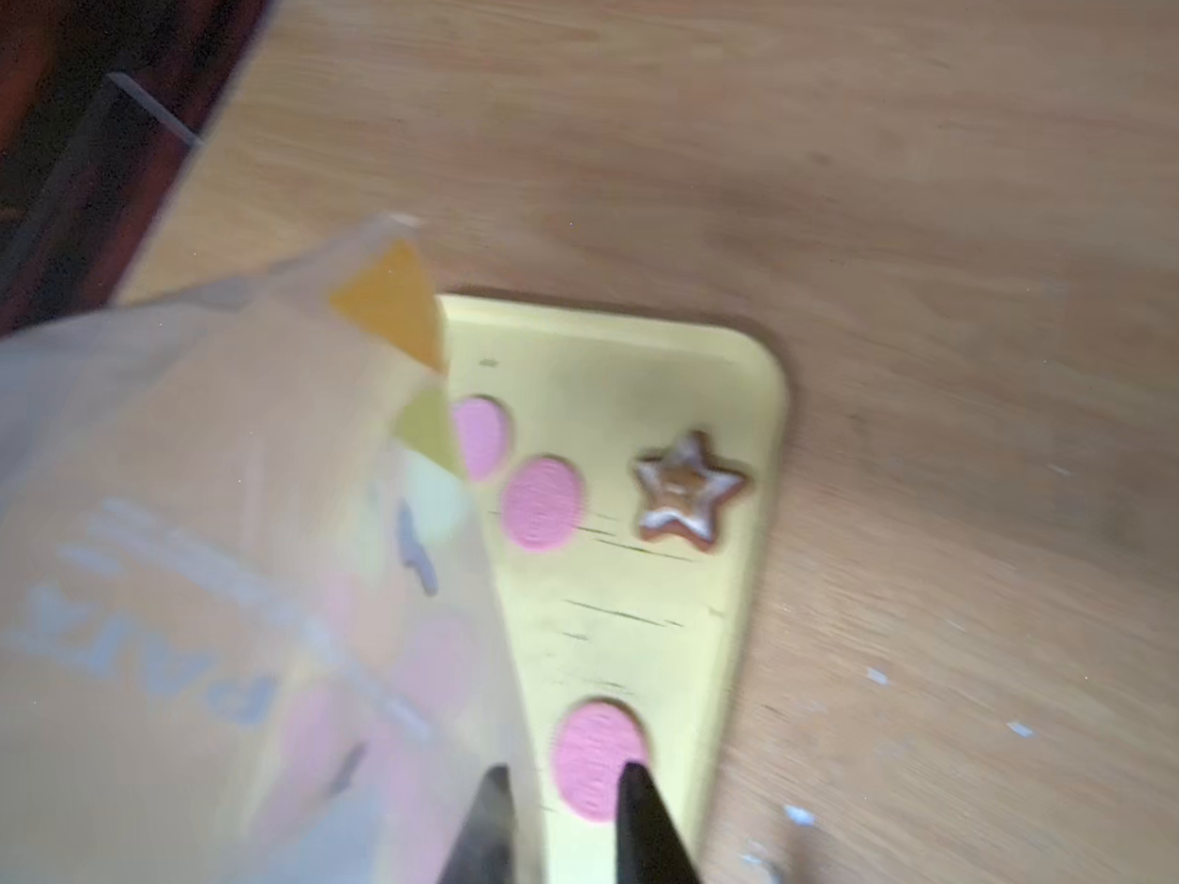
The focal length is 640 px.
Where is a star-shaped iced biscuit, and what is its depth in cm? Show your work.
Position in the image: (688, 488)
Edges: (655, 539), (708, 441)
Size in the image = √((708 - 655)² + (539 - 441)²) = 111 px
True size ≈ 4.7 cm
Depth = focal length × true size / size in the image = 640 × 4.7 / 111 = 27.1 cm
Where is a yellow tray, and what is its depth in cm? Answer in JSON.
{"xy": [626, 615], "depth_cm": 27.9}
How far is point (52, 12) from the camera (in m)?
0.456
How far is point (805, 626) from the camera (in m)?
0.255
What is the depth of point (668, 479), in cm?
28.7
